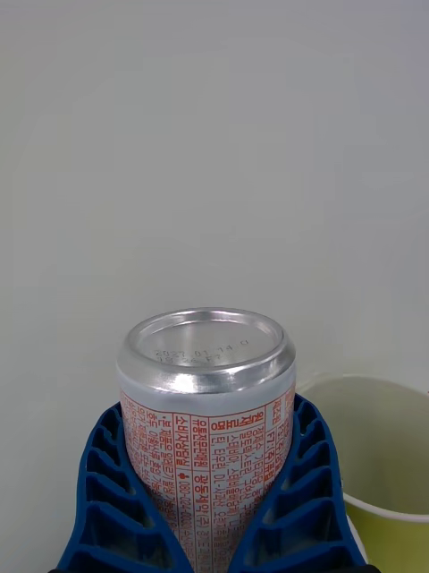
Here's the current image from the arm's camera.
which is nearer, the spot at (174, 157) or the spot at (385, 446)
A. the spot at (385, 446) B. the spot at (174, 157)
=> B
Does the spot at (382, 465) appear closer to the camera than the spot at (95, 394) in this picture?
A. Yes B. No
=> B
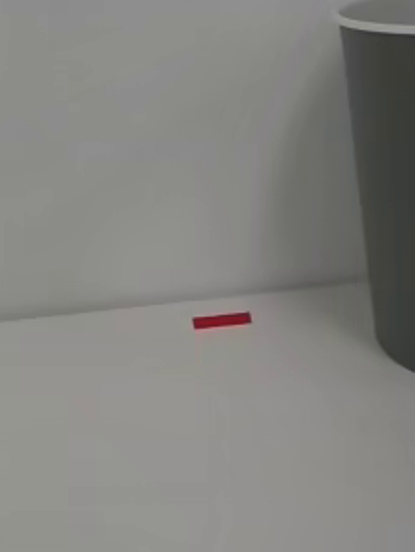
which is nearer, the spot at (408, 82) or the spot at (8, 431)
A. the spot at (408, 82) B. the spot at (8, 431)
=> A
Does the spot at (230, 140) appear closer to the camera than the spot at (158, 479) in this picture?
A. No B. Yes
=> A
